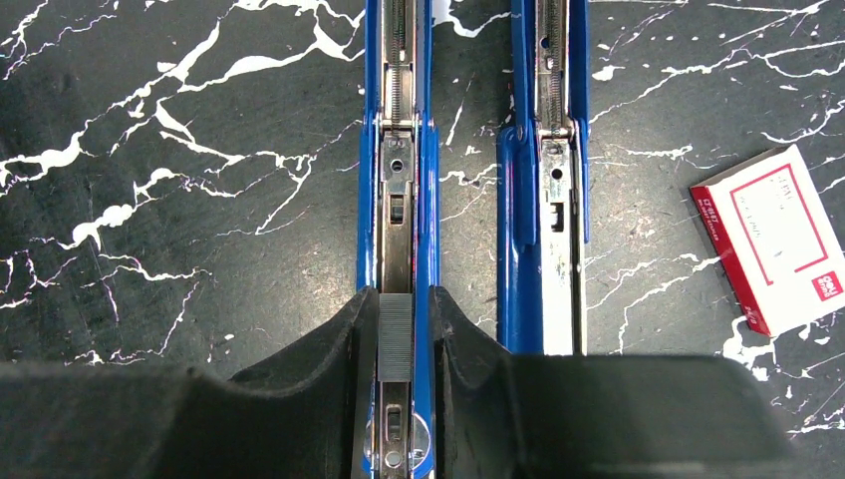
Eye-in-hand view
From the fingertips, how far forward (along the gripper axis) is the red label at (825, 283), in cm? Number only.
1.4

How far are the fingers' ends from the small white box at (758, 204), in cm? Number only.
14.7

teleop check: sideways distance from claw to the red label at (825, 283), in cm? Number only. Positive means left.
-17.1

